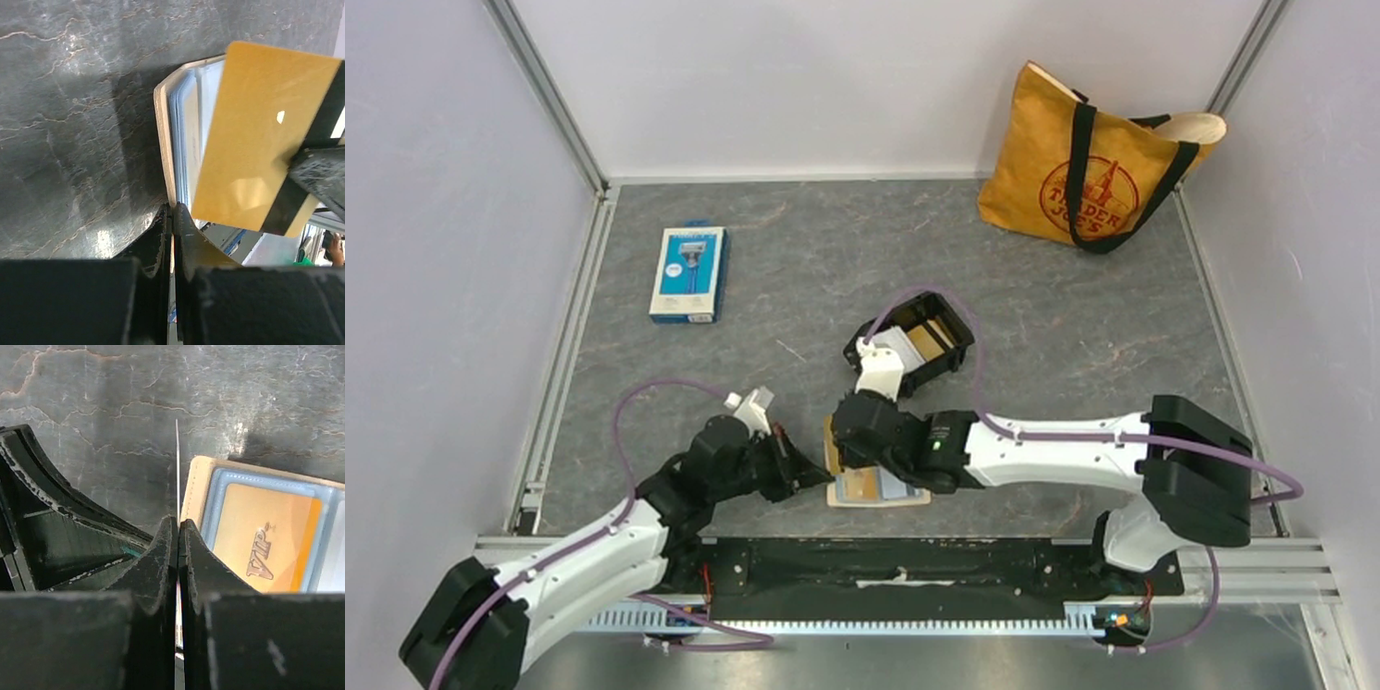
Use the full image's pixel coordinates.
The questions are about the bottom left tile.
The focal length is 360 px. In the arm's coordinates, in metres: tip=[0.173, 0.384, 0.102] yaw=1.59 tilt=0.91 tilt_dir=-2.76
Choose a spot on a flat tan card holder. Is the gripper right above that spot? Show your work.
Flat tan card holder: at (195, 489)
Where the gripper would land: (232, 507)
Gap right in the picture ≈ -0.023 m
Gap up in the picture ≈ 0.010 m
Picture right, in the arm's axes = (cos(yaw), sin(yaw)) = (cos(1.59), sin(1.59)) = (-0.019, 1.000)
Picture up, in the arm's axes = (-sin(yaw), cos(yaw)) = (-1.000, -0.019)
Move = gap right · picture right + gap up · picture up = -0.023 · (-0.019, 1.000) + 0.010 · (-1.000, -0.019) = (-0.010, -0.023) m
New position = tip + move = (0.173, 0.384) + (-0.010, -0.023) = (0.163, 0.361) m
Distance to move = √((-0.010)² + (-0.023)²) = 0.025 m
Lined up (within 0.02 m)? 0.025 ≥ 0.02, so no
